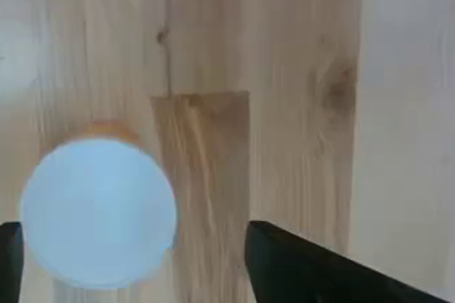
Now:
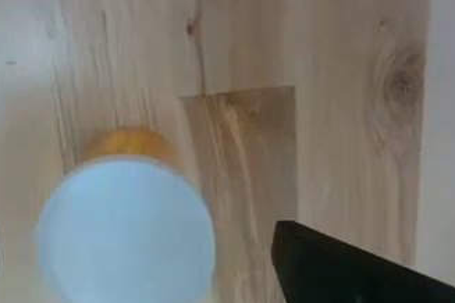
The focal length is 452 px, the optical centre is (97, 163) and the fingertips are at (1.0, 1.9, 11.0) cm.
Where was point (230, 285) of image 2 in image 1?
[188, 267]
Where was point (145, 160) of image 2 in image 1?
[122, 140]
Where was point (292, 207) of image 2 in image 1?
[245, 201]
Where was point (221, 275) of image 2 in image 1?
[181, 258]
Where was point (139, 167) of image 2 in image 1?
[115, 146]
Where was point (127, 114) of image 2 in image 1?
[101, 110]
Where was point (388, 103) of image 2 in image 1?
[327, 110]
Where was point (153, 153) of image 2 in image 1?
[126, 138]
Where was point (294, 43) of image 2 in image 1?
[249, 54]
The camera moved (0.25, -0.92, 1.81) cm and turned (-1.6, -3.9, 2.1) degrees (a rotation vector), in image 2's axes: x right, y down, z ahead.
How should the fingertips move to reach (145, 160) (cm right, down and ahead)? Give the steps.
Match in image 1: (122, 140)
Lens distortion: small
Without the rotation = (122, 140) rotated by (1.6, 3.9, -2.1) degrees = (152, 126)
Disparity in y = 126 - 160 = -34 px
Pixels from centre = 126 - 163 = -37 px
Depth = (focal length · move down - pixels from centre · move ahead) / disparity = (452 · (-0.92) - (-37) · 1.81) / (-34) = (-415.84 - (-66.97)) / (-34) = -348.87 / (-34) = 10.3 cm
Right of the camera = (x - centre x) · depth / focal length = (145 - 97) · 10.3 / 452 = 1.1 cm
Down from the camera = (y - centre y) · depth / focal length = (160 - 163) · 10.3 / 452 = -0.1 cm
From the fingertips = (right, down, depth) - fingertips = (1.1, -0.1, 10.3) - (1.0, 1.9, 11.0) = (0.1, -2.0, -0.7) cm
Between the fingers? no
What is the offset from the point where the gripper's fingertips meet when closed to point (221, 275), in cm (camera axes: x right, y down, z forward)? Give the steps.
Match in image 1: (181, 258)
Lens distortion: small
Without the rotation = (181, 258) rotated by (1.6, 3.9, -2.1) degrees = (216, 243)
Disparity in y = 243 - 275 = -32 px
Pixels from centre = 243 - 163 = 80 px
Depth = (focal length · move down - pixels from centre · move ahead) / disparity = (452 · (-0.92) - 80 · 1.81) / (-32) = (-415.84 - 144.8) / (-32) = -560.64 / (-32) = 17.5 cm
Right of the camera = (x - centre x) · depth / focal length = (221 - 97) · 17.5 / 452 = 4.8 cm
Down from the camera = (y - centre y) · depth / focal length = (275 - 163) · 17.5 / 452 = 4.3 cm
From the fingertips = (right, down, depth) - fingertips = (4.8, 4.3, 17.5) - (1.0, 1.9, 11.0) = (3.8, 2.4, 6.5) cm
Between the fingers? no
